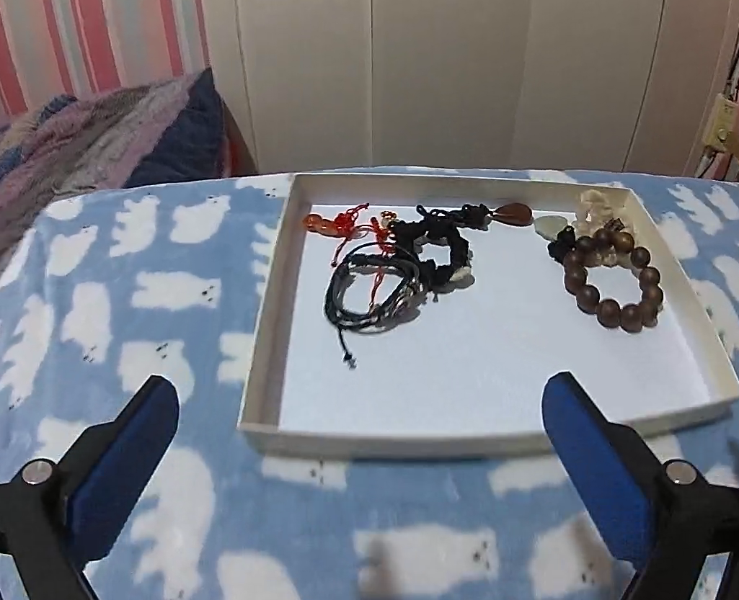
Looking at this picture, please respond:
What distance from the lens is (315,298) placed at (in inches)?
12.80

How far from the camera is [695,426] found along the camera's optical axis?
0.249 metres

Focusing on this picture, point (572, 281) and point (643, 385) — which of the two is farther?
point (572, 281)

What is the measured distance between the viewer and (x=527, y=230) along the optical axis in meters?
0.379

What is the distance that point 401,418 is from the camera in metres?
0.264

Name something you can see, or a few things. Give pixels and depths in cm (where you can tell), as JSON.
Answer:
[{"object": "white wardrobe", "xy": [452, 13], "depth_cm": 88.1}, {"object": "cream bead bracelet", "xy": [600, 207]}, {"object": "shallow white tray", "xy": [272, 344], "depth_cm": 28.6}, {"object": "black braided band", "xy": [448, 247]}, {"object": "brown pendant", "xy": [513, 212], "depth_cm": 38.3}, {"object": "red knotted cord charm", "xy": [340, 223]}]

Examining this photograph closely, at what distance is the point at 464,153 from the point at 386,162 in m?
0.222

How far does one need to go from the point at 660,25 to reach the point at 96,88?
6.675 ft

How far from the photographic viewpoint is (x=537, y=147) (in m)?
1.165

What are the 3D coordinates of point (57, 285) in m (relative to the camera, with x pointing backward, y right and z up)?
(-0.322, -0.273, 0.006)

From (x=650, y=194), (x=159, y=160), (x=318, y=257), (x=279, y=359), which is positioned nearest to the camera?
(x=279, y=359)

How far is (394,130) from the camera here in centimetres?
111.3

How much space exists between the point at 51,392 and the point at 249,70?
0.942m

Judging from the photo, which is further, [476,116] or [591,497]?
[476,116]

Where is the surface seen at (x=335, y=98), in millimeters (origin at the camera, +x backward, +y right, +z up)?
(-1033, -84, 504)

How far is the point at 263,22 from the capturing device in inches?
34.17

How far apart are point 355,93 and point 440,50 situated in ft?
0.794

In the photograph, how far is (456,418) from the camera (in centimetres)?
26.5
